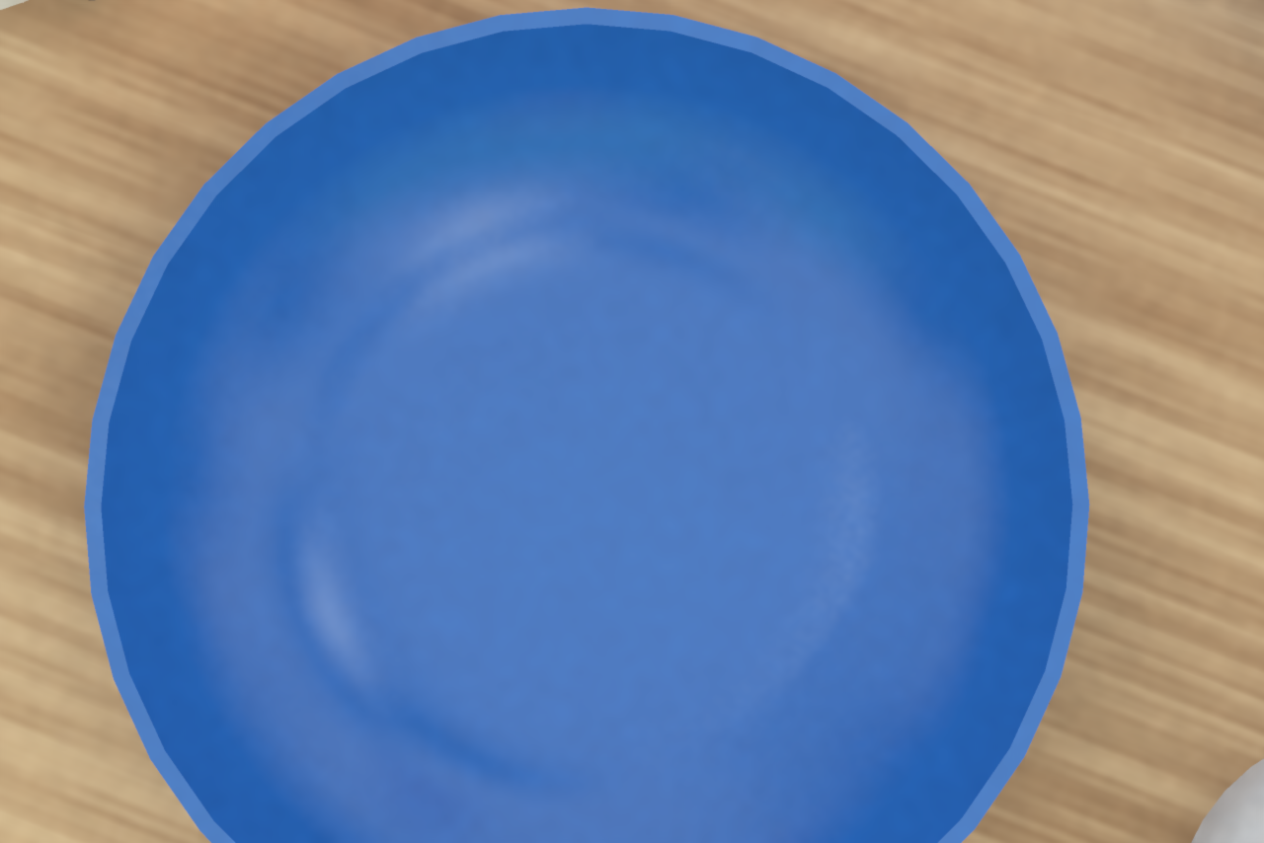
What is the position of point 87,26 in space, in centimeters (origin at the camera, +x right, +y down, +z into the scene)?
(-10.5, -7.6, 61.1)

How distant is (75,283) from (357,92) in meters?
0.075

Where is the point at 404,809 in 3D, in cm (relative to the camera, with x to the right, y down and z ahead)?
(-4.2, 7.2, 59.0)

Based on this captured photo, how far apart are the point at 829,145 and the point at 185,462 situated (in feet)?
0.432

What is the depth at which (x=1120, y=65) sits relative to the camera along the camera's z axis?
2.010 ft

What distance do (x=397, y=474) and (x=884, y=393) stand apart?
3.67 inches

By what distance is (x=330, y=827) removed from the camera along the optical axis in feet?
1.909

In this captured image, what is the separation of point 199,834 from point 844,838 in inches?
4.83

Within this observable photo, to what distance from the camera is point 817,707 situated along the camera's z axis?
0.597m

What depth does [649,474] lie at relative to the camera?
0.604 meters

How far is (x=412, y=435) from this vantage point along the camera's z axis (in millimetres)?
604

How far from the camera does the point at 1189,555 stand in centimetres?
60.8

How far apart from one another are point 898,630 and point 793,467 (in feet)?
0.121

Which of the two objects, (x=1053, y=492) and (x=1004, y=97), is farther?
(x=1004, y=97)

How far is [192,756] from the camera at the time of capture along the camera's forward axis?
1.870 ft

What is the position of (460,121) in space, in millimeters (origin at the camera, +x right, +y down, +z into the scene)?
(-32, -55, 589)

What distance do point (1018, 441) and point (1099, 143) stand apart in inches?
2.66

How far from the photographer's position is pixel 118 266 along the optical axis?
1.998 feet

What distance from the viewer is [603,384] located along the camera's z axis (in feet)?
1.983
